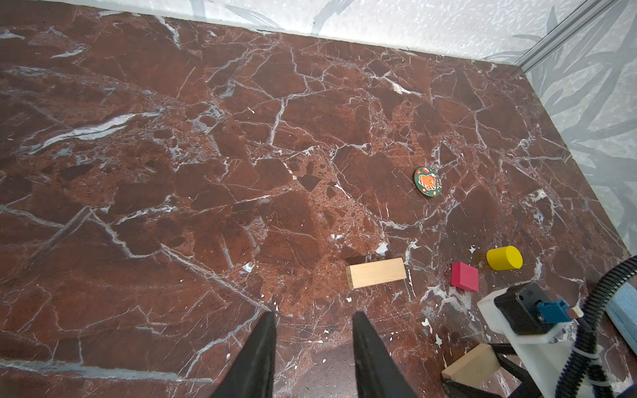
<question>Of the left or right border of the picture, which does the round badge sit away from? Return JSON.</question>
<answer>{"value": "left"}</answer>
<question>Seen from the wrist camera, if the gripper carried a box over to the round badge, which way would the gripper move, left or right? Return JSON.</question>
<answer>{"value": "right"}</answer>
